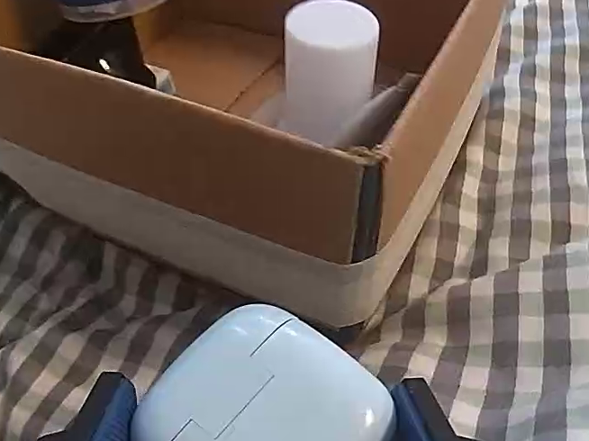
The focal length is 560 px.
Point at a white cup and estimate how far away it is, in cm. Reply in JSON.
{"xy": [331, 38], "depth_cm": 17.2}
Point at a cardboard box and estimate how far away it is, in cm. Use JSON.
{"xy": [296, 225], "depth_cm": 15.6}
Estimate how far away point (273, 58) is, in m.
0.324
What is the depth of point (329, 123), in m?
0.189
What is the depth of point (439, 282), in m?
0.228
